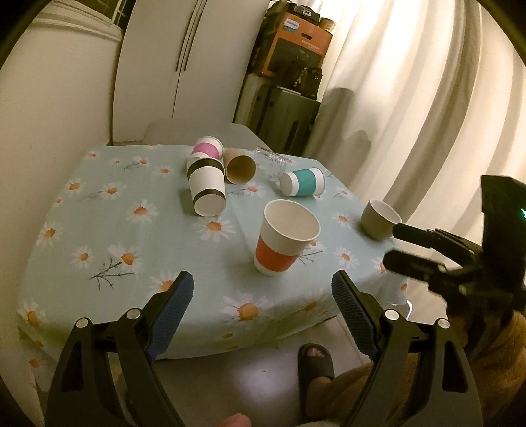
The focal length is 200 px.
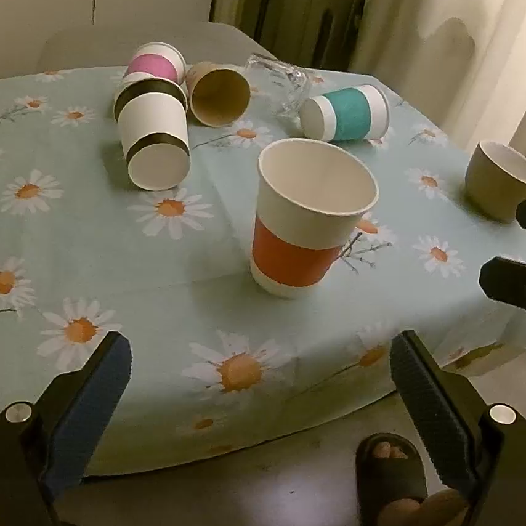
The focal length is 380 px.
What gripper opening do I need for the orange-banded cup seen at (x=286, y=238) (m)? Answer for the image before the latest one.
Around 0.060 m, I'd say.

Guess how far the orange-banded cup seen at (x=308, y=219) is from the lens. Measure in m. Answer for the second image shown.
The camera is 0.202 m from the orange-banded cup seen at (x=308, y=219).

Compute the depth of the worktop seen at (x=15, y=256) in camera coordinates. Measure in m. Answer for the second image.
Somewhere near 0.241 m.

